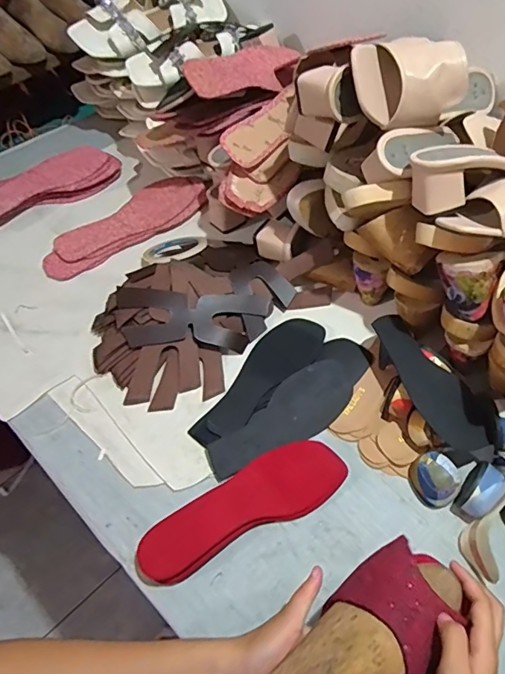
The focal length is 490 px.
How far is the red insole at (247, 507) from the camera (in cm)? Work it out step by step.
Edges: (135, 566), (340, 457)
Actual span ≈ 26.4 cm
Span in the image = √((340 − 135)² + (566 − 457)²) = 232 px
Depth = focal length × actual span ÷ span in the image = 490 × 26.4 ÷ 232 = 55.8 cm
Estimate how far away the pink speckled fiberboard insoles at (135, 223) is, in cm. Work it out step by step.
Edges: (42, 266), (205, 185)
Actual span ≈ 29.6 cm
Span in the image = √((205 − 42)² + (266 − 185)²) = 182 px
Depth = focal length × actual span ÷ span in the image = 490 × 29.6 ÷ 182 = 79.7 cm
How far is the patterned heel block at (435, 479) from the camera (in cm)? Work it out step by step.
Edges: (417, 458), (454, 500)
Actual span ≈ 6.7 cm
Span in the image = √((454 − 417)² + (500 − 458)²) = 56 px
Depth = focal length × actual span ÷ span in the image = 490 × 6.7 ÷ 56 = 58.6 cm
